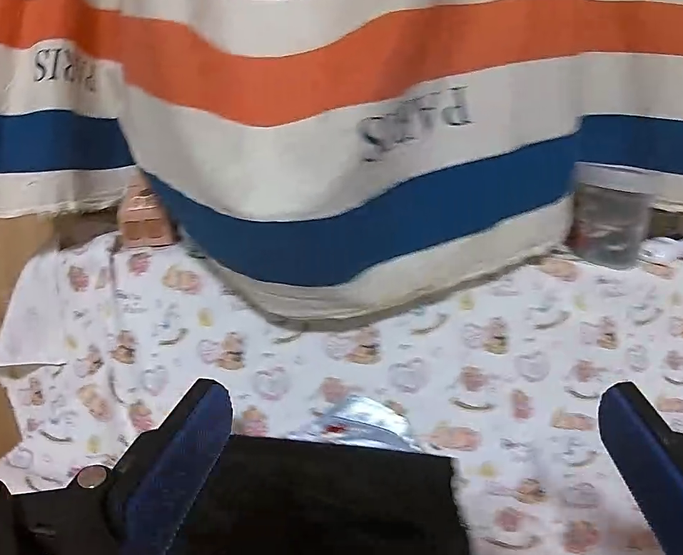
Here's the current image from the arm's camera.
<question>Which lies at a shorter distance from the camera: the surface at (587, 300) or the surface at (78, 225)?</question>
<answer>The surface at (587, 300).</answer>
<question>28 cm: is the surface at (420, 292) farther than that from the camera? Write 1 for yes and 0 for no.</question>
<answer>1</answer>
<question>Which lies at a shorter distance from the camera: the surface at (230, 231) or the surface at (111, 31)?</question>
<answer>The surface at (230, 231).</answer>
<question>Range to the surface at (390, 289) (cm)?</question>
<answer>38.2 cm.</answer>
